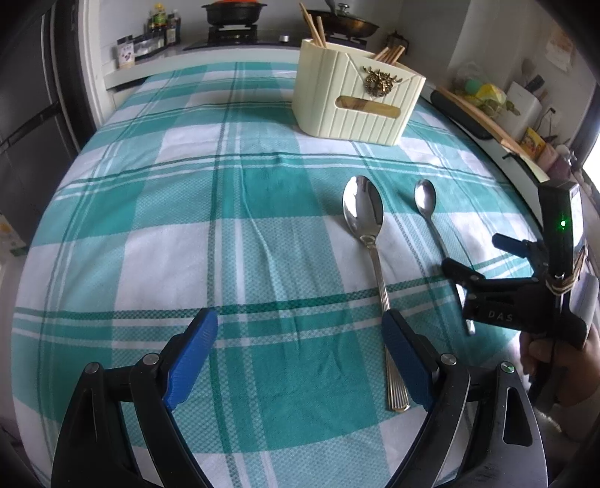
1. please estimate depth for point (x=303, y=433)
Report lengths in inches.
Somewhere near 4.3 in.
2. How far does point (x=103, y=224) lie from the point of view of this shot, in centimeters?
It's 16.7 cm away.
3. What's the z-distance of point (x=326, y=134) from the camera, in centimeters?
I'd estimate 28.4 cm.
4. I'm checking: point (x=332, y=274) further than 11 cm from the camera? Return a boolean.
True
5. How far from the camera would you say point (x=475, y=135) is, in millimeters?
It's 427 mm away.
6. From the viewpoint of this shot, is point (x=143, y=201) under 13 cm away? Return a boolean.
False
